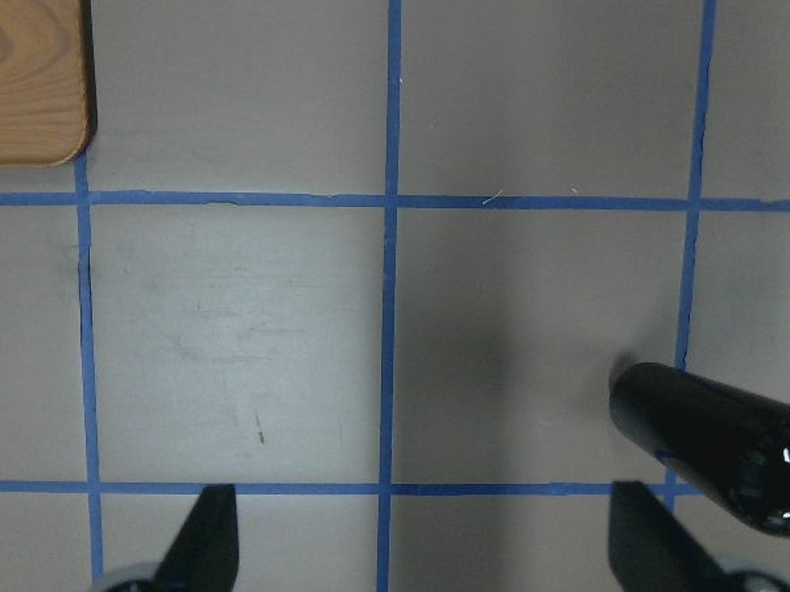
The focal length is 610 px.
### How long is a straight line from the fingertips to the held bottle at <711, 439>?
Roughly 270 mm

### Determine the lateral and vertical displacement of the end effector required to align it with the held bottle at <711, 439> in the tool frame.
185 mm right / 57 mm down

